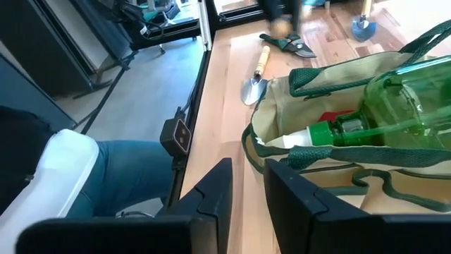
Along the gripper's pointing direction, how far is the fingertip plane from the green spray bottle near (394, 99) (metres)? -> 0.062 metres
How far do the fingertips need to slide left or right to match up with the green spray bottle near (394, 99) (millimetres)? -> 107 millimetres to the right
